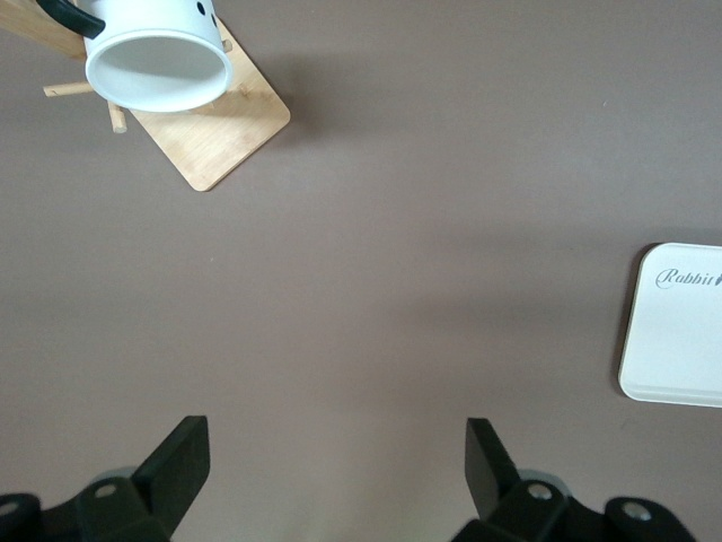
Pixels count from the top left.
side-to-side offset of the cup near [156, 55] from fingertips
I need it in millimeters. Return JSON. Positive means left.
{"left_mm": 141}
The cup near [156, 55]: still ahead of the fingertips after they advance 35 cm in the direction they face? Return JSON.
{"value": false}
